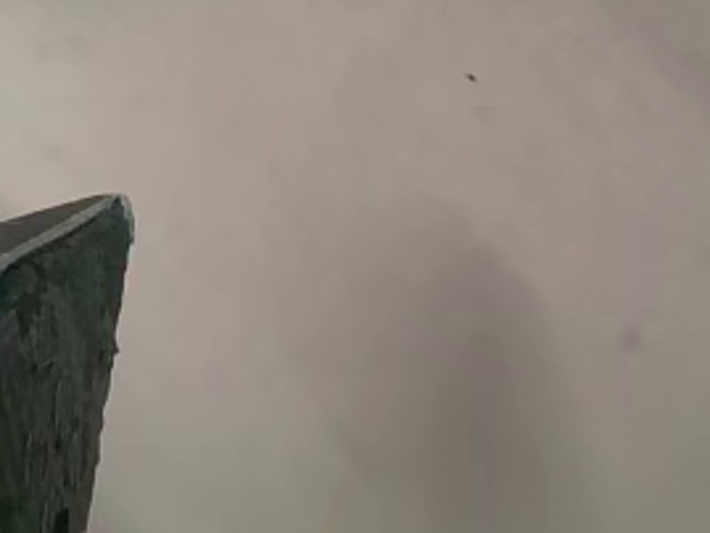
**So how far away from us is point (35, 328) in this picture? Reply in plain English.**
The z-distance from the camera to point (35, 328) is 7.7 cm.

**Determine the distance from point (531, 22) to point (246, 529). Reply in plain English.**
The straight-line distance between point (531, 22) and point (246, 529) is 9.6 cm.

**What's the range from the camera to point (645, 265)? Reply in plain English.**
Looking through the camera, point (645, 265) is about 15.9 cm away.

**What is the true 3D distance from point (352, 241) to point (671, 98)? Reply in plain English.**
A string stretched from point (352, 241) to point (671, 98) would measure 7.0 cm.

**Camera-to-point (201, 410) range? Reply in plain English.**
Point (201, 410) appears at a camera distance of 12.6 cm.

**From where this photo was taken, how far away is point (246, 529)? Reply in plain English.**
In this image, the depth of point (246, 529) is roughly 12.2 cm.

